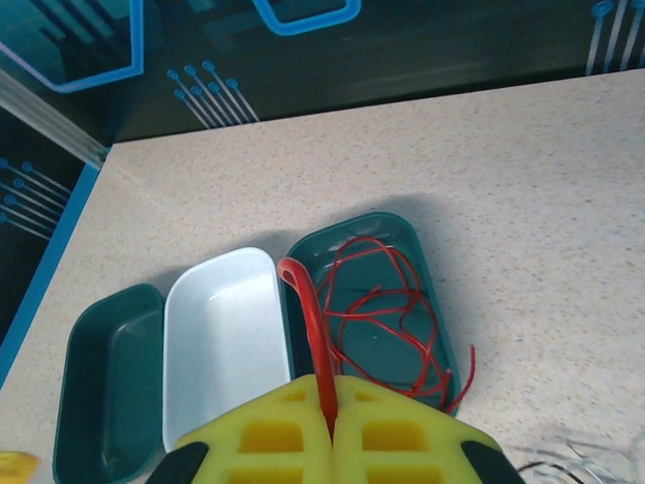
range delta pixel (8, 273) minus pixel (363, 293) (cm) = 25.9
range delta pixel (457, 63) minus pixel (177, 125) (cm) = -23.8
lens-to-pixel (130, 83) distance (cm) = 69.2
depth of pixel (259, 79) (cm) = 63.2
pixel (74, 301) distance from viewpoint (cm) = 69.9
